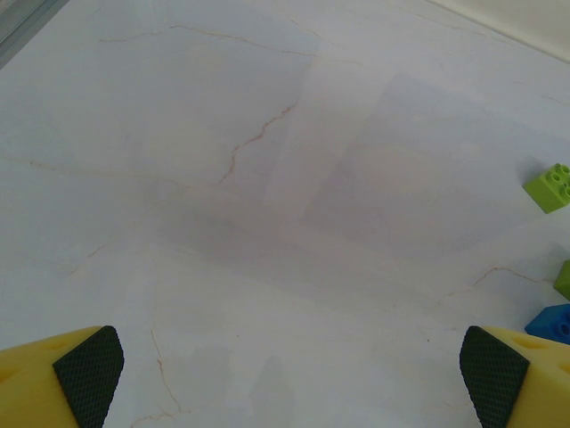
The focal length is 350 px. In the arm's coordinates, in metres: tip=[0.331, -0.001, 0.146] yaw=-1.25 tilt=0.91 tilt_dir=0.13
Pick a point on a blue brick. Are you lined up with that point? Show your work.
Blue brick: at (550, 325)
Spot straight below the gripper: (239, 362)
Offset right in the picture ≈ 0.216 m
Offset up in the picture ≈ 0.024 m
Picture right, in the arm's axes = (cos(yaw), sin(yaw)) = (cos(-1.25), sin(-1.25)) = (0.315, -0.949)
Picture up, in the arm's axes = (-sin(yaw), cos(yaw)) = (0.949, 0.315)
Move = offset right × picture right + offset up × picture up = 0.216 × (0.315, -0.949) + 0.024 × (0.949, 0.315) = (0.091, -0.197) m
Goal = tip + move = (0.331, -0.001) + (0.091, -0.197) = (0.422, -0.198) m
Distance to move = √(0.091² + (-0.197)²) = 0.217 m
Lined up (within 0.02 m)? 0.217 ≥ 0.02, so no
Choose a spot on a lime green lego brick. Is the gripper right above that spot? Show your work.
Lime green lego brick: at (549, 189)
Spot straight below the gripper: (239, 362)
Offset right in the picture ≈ 0.254 m
Offset up in the picture ≈ 0.136 m
Picture right, in the arm's axes = (cos(yaw), sin(yaw)) = (cos(-1.25), sin(-1.25)) = (0.315, -0.949)
Picture up, in the arm's axes = (-sin(yaw), cos(yaw)) = (0.949, 0.315)
Move = offset right × picture right + offset up × picture up = 0.254 × (0.315, -0.949) + 0.136 × (0.949, 0.315) = (0.209, -0.198) m
Goal = tip + move = (0.331, -0.001) + (0.209, -0.198) = (0.540, -0.199) m
Distance to move = √(0.209² + (-0.198)²) = 0.288 m
Lined up (within 0.02 m)? 0.288 ≥ 0.02, so no
